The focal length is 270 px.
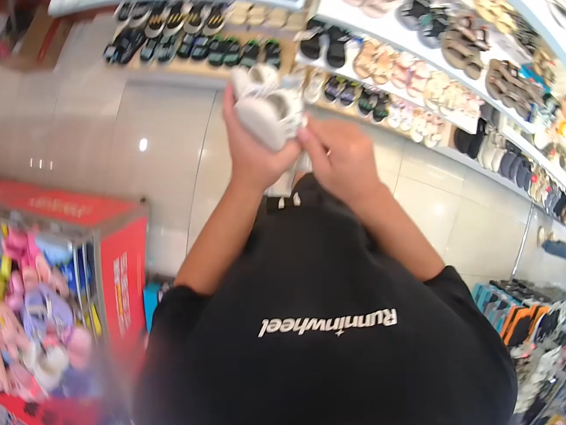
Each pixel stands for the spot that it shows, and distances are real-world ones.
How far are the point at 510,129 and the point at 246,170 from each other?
4.527 ft

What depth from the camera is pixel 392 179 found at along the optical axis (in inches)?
65.04

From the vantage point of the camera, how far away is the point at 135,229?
3.785ft

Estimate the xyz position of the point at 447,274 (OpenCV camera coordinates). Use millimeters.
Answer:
(270, 100, 371)

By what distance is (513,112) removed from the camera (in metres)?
0.685

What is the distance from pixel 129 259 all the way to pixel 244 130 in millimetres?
1068

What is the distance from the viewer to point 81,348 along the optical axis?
671 mm

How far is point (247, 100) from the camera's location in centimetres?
30.5

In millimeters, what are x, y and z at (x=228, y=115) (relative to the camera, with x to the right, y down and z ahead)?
(-73, -128, 332)

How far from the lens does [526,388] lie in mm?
1159

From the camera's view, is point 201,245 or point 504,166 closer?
point 201,245

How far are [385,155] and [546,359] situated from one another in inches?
92.17

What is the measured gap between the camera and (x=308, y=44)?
937 millimetres

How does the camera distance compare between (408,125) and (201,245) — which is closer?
(201,245)

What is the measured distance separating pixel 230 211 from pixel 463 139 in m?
1.461

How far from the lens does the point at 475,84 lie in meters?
0.649

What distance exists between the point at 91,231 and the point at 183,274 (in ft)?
1.973

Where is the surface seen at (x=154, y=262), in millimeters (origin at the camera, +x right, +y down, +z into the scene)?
(-847, 311, 1589)

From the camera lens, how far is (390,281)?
0.248 meters

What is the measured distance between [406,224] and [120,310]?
1.209 meters
